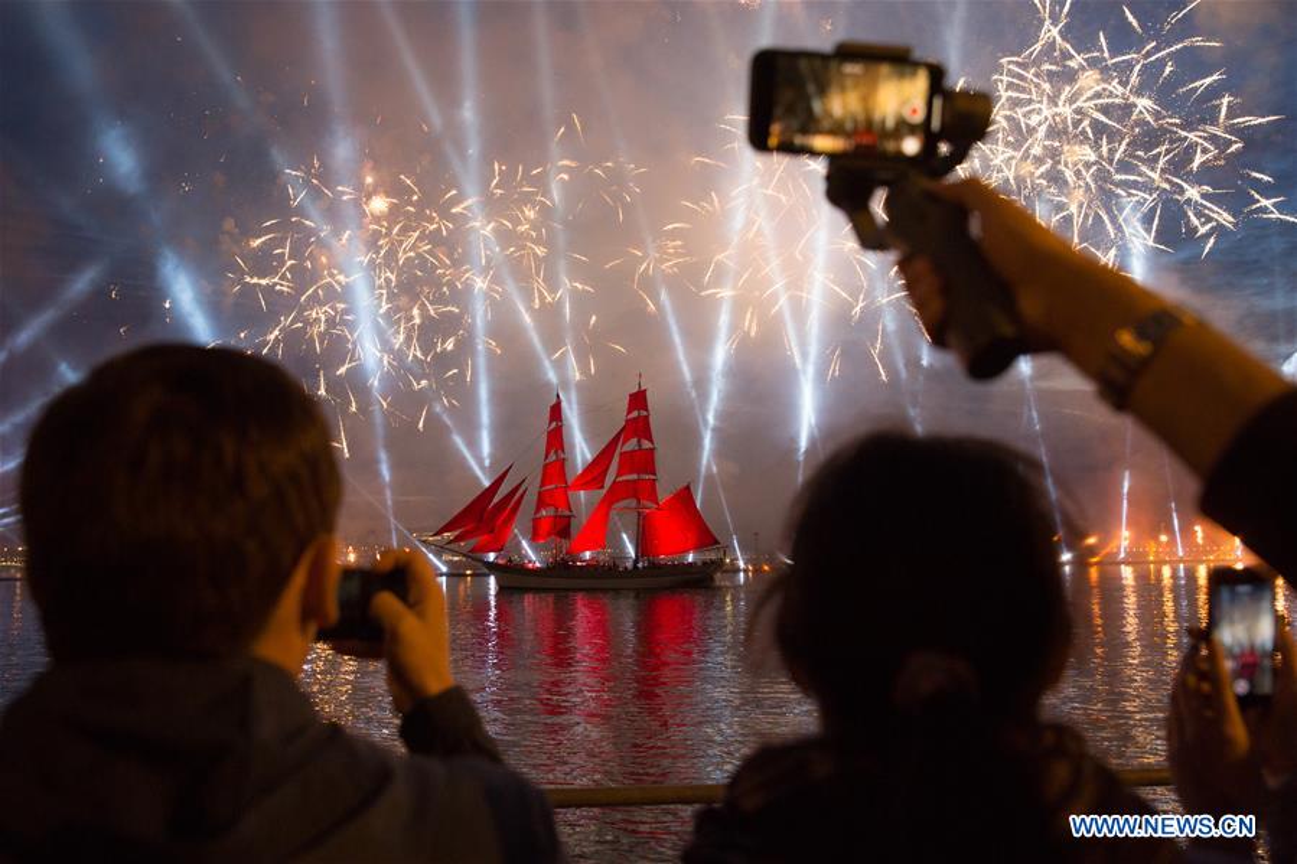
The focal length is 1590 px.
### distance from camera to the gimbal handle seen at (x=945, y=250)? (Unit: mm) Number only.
1074

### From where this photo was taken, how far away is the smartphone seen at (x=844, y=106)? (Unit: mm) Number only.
1192

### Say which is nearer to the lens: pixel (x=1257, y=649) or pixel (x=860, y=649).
pixel (x=860, y=649)

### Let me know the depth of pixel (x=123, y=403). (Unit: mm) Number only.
1121

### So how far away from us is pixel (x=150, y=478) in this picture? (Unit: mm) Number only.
1106

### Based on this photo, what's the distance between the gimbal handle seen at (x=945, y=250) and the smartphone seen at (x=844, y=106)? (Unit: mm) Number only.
178

